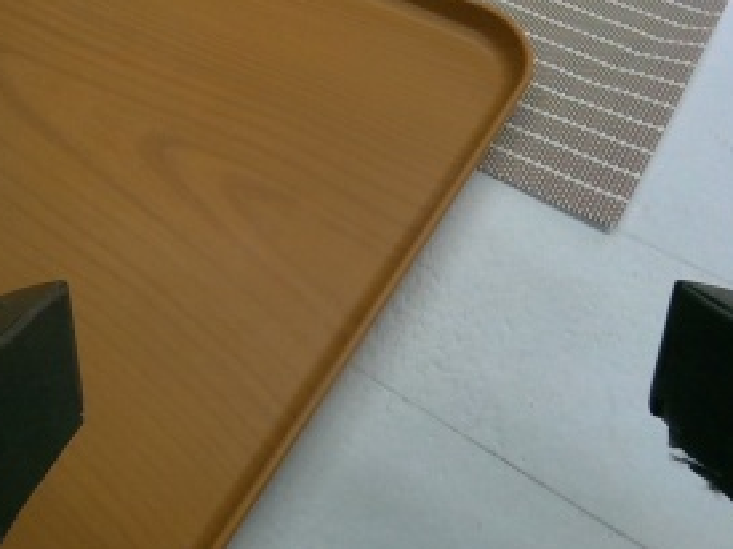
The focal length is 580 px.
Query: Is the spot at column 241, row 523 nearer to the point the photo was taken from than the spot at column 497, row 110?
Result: Yes.
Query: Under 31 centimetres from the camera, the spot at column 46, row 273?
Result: Yes.
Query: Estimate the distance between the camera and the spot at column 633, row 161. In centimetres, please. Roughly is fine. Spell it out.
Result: Twenty-two centimetres.
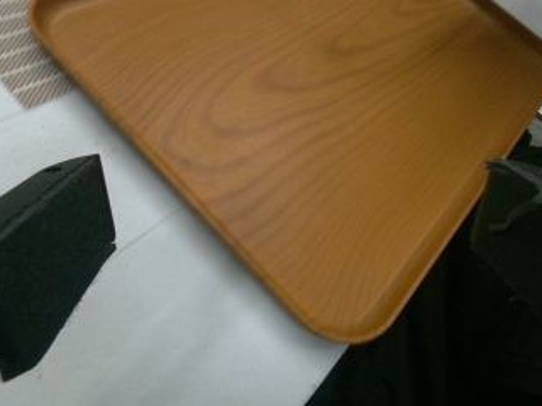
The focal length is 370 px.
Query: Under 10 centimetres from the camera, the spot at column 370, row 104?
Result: No.
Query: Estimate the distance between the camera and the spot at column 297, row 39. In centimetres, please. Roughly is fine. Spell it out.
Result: Twenty-seven centimetres.
